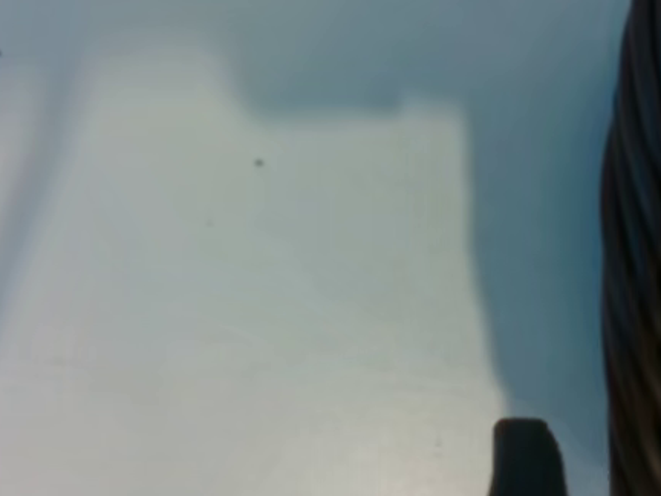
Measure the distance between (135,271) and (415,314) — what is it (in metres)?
0.074

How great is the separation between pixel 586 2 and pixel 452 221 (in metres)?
0.065

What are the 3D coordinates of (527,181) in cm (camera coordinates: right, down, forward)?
(5.1, -1.7, 20.3)

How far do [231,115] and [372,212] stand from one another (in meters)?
0.044

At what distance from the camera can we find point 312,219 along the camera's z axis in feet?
0.681

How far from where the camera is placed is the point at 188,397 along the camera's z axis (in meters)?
0.219

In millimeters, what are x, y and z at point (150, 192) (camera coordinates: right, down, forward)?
(-46, -15, 209)

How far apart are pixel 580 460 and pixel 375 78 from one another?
0.119 metres

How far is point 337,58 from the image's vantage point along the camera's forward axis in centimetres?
19.8

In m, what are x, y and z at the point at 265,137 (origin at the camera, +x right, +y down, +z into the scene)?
(-0.017, -0.028, 0.204)

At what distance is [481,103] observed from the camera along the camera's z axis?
0.199 m

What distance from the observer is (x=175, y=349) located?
0.710ft

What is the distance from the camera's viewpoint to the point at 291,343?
8.46 inches

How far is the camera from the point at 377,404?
0.712 ft

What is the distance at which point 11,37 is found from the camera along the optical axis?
0.666 ft

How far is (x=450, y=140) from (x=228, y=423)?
96mm

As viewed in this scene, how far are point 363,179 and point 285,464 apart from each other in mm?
81

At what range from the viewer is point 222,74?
201 millimetres
